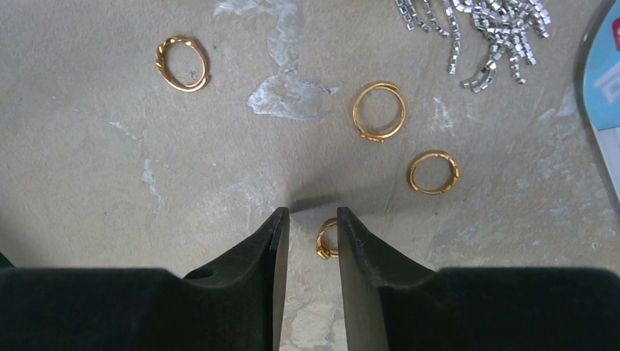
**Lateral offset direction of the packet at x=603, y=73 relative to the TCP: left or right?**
right

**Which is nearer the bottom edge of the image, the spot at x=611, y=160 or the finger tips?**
the finger tips

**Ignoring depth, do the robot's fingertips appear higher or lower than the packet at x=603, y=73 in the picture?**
lower

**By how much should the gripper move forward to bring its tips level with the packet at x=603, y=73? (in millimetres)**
around 21 millimeters

